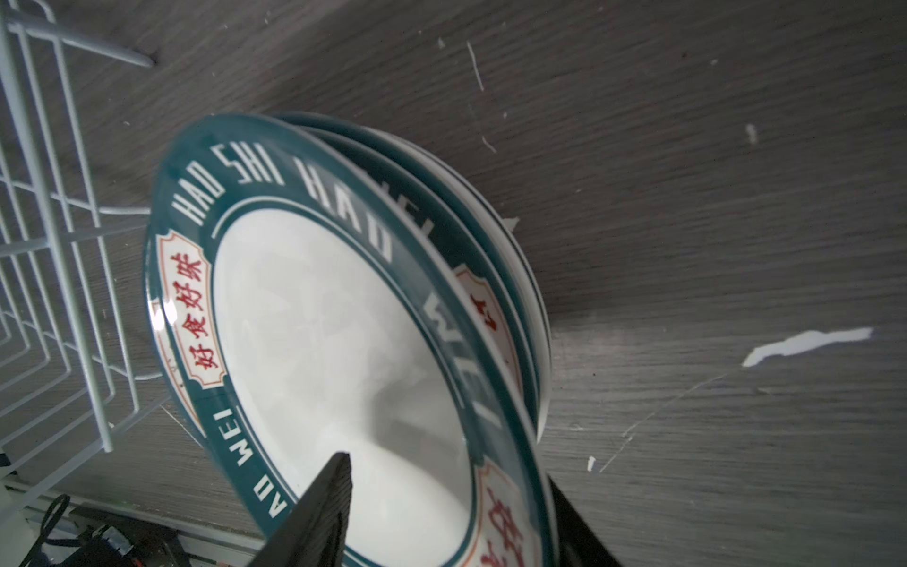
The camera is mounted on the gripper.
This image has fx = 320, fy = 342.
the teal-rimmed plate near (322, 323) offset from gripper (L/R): left: 3.9 centimeters
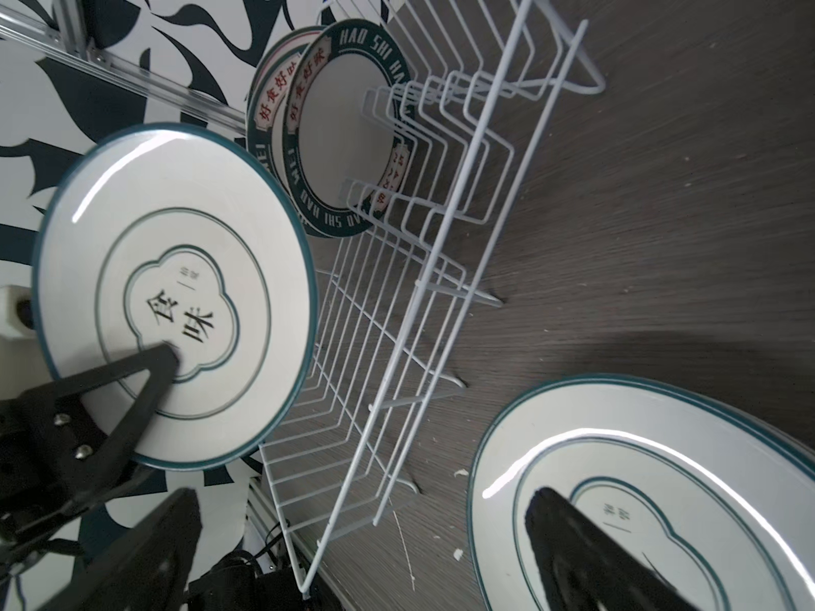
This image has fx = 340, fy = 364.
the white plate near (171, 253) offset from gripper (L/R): left: 11.3 centimeters
